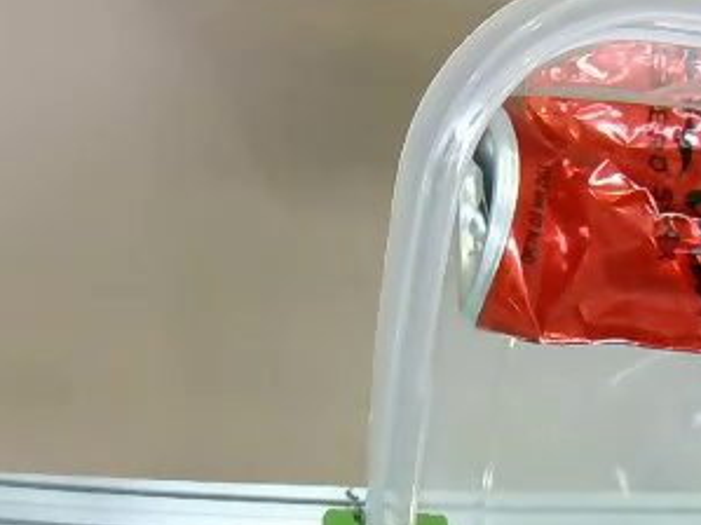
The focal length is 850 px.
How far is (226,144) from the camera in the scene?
0.34m

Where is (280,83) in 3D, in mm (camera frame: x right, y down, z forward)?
(-28, -74, 344)

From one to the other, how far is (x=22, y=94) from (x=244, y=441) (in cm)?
17.9

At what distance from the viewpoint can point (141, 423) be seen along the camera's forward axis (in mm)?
356

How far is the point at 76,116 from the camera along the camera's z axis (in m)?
0.32

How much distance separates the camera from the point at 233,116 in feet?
1.12

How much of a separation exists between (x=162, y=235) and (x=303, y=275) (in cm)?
6.4

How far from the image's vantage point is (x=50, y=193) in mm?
321

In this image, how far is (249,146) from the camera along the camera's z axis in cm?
34.6

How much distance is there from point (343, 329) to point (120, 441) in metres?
0.11

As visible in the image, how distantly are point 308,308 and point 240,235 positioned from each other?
0.147ft

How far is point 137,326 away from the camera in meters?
0.35

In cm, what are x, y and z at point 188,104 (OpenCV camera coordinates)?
(-6.4, -6.4, 33.3)

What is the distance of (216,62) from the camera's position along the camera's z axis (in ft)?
1.09

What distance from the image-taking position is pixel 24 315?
327mm

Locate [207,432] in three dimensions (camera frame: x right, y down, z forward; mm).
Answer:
(-63, 75, 368)
